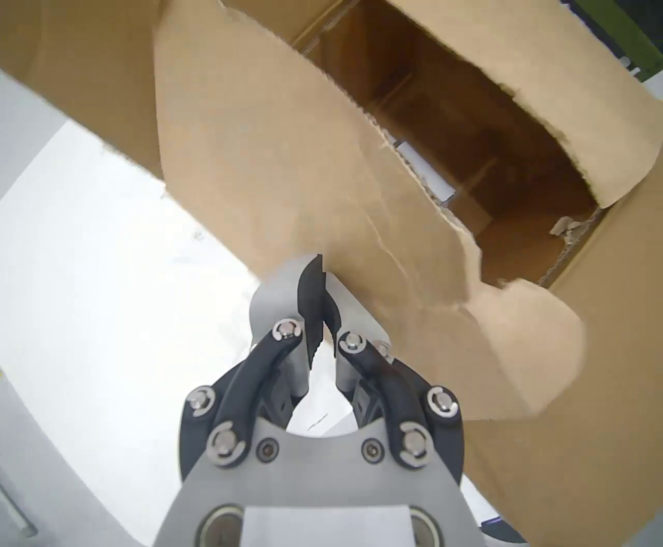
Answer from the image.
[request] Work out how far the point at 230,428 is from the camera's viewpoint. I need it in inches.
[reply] 2.5 inches.
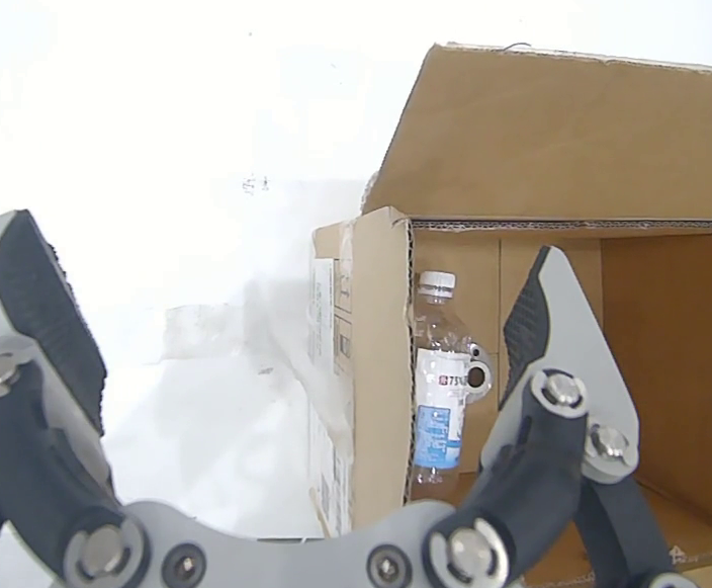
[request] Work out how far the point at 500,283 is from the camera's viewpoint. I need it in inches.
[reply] 19.4 inches.
